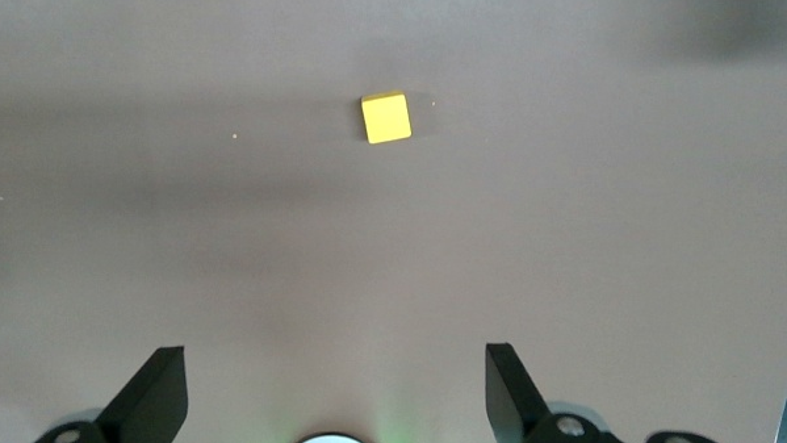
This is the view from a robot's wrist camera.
Compute the displacement from the fingertips to the yellow block in the end-effector frame. Use mm.
33mm to the right; 77mm up; 429mm forward
